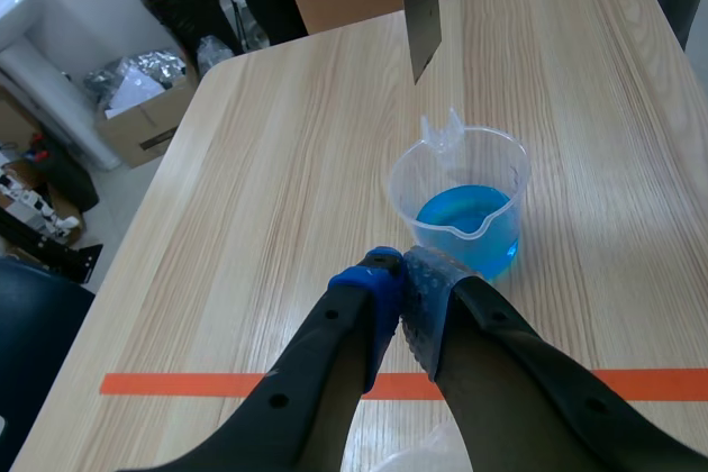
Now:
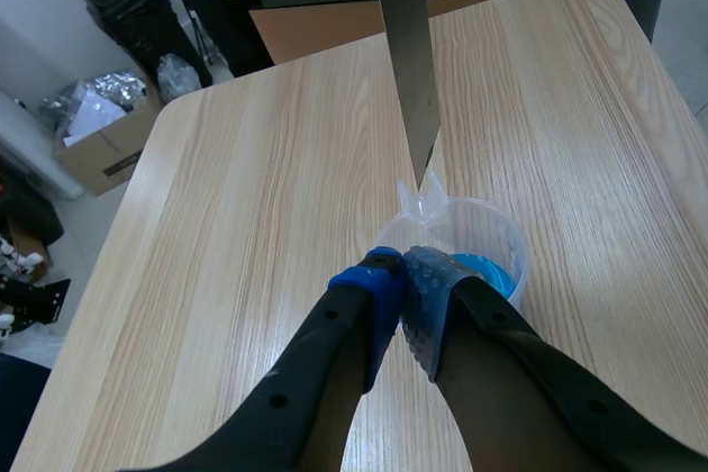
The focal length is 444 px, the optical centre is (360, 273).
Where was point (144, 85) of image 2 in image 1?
[184, 65]
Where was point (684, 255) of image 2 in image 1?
[675, 196]
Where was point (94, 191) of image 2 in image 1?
[130, 164]
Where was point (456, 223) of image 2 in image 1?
[470, 152]
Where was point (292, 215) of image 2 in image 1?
[323, 160]
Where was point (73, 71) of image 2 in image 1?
[118, 48]
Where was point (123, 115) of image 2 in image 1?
[162, 91]
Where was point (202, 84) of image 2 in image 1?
hidden
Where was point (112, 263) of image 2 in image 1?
[158, 199]
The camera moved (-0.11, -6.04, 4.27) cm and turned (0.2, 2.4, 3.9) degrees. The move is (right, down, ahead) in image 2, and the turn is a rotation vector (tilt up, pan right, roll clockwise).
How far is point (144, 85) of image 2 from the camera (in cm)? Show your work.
Match in image 1: (184, 65)
Lens distortion: small
Without the rotation = (184, 65) rotated by (-0.2, -2.4, -3.9) degrees = (148, 76)
Disparity in y = 76 - 85 = -9 px, too small to triangulate
Depth ~ 197.0 cm
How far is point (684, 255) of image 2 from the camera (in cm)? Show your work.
Match in image 1: (675, 196)
Lens distortion: small
Without the rotation = (675, 196) rotated by (-0.2, -2.4, -3.9) degrees = (642, 180)
Disparity in y = 180 - 255 = -75 px
Pixels from centre = 180 - 273 = -93 px
Depth = (focal length * move down - pixels from centre * move ahead) / disparity = (444 * (-6.04) - (-93) * 4.27) / (-75) = (-2681.76 - (-397.11)) / (-75) = -2284.65 / (-75) = 30.5 cm
